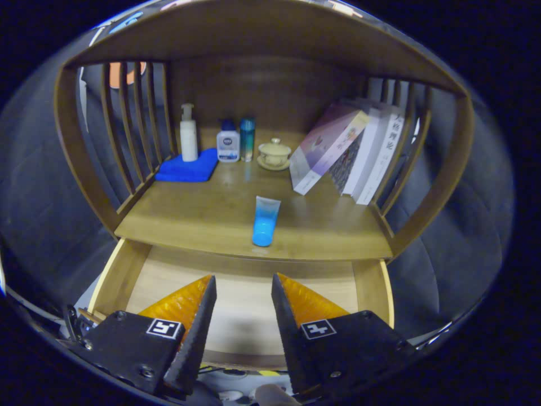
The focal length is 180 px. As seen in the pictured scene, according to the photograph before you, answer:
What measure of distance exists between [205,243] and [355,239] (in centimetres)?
26.3

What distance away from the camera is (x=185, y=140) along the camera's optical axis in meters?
0.407

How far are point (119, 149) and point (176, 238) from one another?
22.6 cm

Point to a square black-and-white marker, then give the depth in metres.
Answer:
(164,327), 0.052 metres

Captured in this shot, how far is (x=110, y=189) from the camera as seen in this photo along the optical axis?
80.0 centimetres

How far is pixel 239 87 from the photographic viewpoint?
0.355 meters

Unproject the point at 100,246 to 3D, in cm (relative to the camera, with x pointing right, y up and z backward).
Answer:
(-126.9, -38.3, -86.3)

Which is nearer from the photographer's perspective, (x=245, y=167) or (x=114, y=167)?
(x=245, y=167)

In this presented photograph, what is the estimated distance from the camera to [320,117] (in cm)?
41.2

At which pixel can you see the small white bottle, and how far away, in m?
(227,146), 0.441 m

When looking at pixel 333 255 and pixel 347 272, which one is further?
pixel 347 272

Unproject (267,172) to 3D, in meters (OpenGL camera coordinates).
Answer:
(-0.007, 0.091, -0.465)

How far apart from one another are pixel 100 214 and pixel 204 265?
23.9 centimetres

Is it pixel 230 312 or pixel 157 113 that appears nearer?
pixel 230 312

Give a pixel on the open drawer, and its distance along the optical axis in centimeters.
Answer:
[368, 282], 29.3 centimeters

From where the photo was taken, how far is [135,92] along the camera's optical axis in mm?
216

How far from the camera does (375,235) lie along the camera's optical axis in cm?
31.2

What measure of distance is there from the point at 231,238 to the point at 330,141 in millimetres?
269

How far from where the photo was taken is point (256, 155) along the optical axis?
500 mm

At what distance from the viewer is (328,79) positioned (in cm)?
33.4
